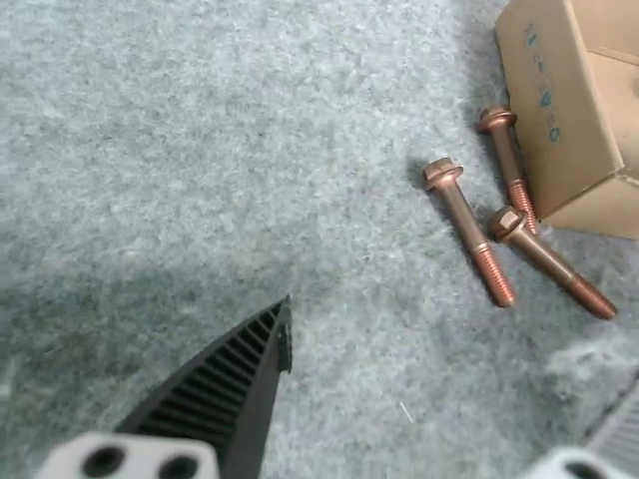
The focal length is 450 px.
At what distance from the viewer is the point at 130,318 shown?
0.502ft

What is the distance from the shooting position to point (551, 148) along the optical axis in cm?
22.2

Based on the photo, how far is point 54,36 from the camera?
0.636 feet

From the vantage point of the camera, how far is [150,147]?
183 millimetres

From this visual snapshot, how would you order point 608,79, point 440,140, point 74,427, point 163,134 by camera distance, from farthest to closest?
1. point 608,79
2. point 440,140
3. point 163,134
4. point 74,427

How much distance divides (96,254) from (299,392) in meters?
0.086

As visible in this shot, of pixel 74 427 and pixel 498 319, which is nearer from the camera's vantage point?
pixel 74 427

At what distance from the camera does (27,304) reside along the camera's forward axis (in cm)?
14.6

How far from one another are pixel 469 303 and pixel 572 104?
110 millimetres

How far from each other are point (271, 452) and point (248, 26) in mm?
196

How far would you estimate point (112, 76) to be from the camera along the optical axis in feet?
0.633

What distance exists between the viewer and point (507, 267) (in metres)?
0.207

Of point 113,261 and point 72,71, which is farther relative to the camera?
point 72,71

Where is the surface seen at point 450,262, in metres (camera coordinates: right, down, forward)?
(0.059, 0.011, 0.200)

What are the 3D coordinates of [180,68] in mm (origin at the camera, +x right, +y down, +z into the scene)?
(-63, -77, 205)

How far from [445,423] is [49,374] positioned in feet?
0.446

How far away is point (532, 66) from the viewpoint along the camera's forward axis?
0.816 feet

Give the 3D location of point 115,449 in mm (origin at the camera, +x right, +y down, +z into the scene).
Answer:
(-33, 34, 73)

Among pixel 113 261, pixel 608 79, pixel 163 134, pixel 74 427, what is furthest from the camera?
pixel 608 79

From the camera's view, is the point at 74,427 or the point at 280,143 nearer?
the point at 74,427

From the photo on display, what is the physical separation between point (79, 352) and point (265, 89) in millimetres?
137

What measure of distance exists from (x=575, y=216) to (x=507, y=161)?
42mm

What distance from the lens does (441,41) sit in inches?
10.58
